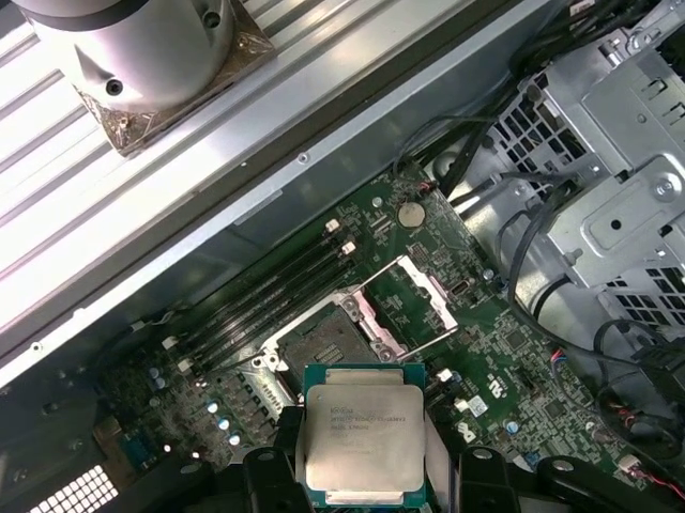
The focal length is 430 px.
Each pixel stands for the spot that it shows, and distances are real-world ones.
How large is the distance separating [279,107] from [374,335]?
20.6 cm

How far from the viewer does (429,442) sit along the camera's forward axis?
14.3 centimetres

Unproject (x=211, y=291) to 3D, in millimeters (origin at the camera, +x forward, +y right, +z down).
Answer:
(324, -98, 23)

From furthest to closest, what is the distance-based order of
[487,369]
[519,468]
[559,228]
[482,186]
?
[482,186], [487,369], [559,228], [519,468]

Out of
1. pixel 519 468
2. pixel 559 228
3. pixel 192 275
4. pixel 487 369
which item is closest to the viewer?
pixel 519 468

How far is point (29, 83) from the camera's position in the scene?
368 mm

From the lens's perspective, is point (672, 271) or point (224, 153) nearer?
point (672, 271)

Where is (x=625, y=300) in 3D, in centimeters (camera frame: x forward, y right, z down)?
(31.8, 21.6, 3.0)

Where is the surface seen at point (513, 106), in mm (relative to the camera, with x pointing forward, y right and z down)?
(288, 118, -106)

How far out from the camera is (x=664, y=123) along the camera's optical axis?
245 mm

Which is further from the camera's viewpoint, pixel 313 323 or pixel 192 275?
pixel 313 323

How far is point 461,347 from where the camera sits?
0.319 m

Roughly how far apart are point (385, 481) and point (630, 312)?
0.269m

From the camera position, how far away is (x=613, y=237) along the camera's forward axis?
242mm

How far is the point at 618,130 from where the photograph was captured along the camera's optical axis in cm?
24.6

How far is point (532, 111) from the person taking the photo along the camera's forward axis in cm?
27.5

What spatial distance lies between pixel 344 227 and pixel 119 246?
0.624 ft

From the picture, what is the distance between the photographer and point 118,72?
0.310 m

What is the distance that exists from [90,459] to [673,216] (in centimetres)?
39.3

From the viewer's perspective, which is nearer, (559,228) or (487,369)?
(559,228)

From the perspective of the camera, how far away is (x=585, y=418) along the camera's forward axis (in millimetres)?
314

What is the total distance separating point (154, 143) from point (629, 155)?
35.0cm

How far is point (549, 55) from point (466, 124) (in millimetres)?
95
